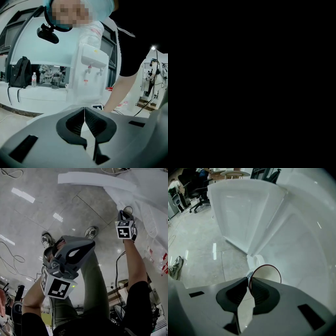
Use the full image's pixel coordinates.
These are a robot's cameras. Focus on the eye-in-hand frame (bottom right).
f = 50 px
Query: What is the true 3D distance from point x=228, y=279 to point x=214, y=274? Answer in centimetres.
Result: Approx. 11.4 centimetres
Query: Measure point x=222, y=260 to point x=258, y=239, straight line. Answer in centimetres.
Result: Approx. 30.5 centimetres
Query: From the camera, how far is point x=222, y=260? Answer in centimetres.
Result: Approx. 33.3 centimetres
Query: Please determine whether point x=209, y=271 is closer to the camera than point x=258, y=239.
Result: No
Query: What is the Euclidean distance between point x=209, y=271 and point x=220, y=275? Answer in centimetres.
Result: Approx. 9.7 centimetres
